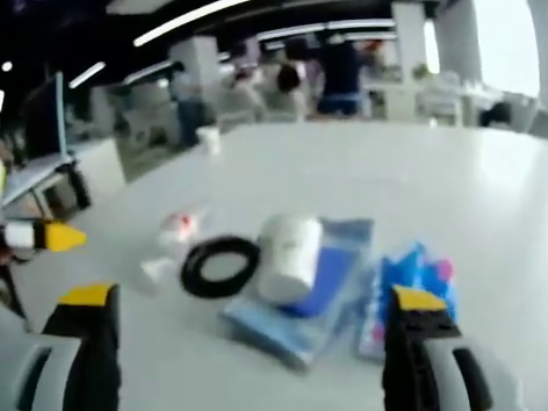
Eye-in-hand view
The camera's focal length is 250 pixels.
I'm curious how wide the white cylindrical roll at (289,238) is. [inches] 2.2 inches
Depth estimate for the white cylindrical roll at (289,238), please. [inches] 9.5 inches
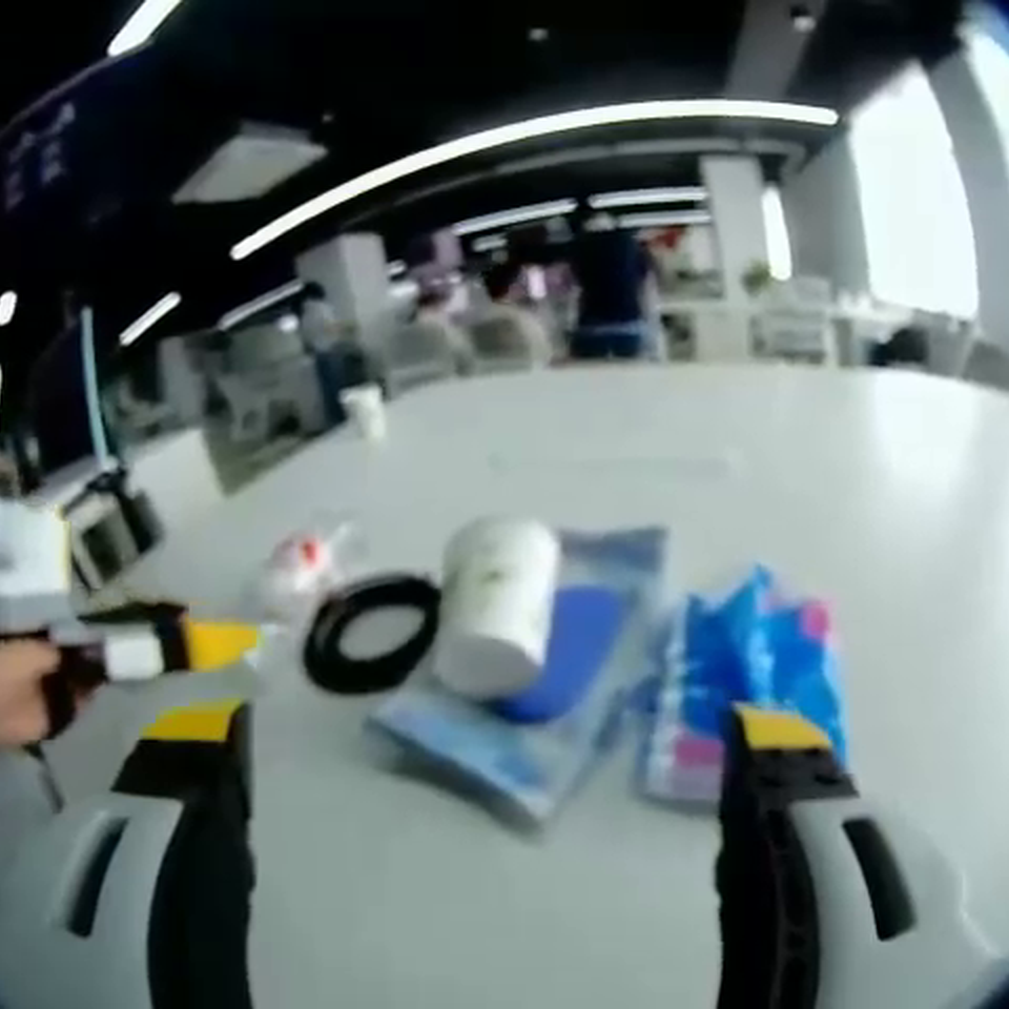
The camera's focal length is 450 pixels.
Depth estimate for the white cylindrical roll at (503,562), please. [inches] 8.9 inches
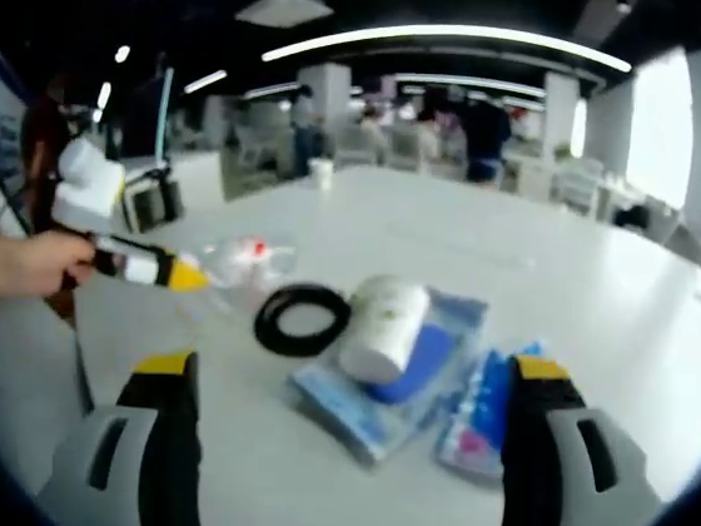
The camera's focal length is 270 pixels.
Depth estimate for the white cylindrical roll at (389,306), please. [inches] 8.4 inches
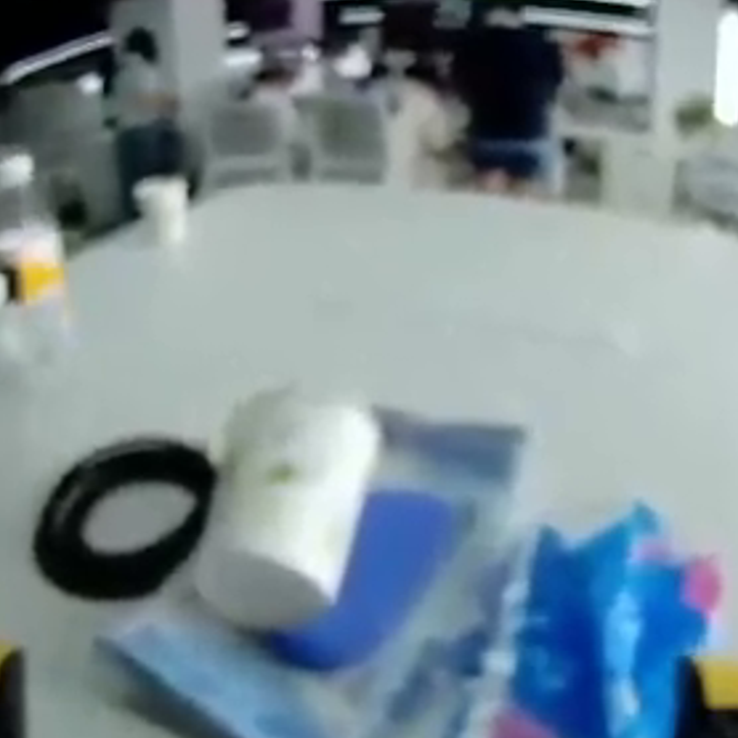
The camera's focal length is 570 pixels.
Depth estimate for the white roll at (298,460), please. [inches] 8.3 inches
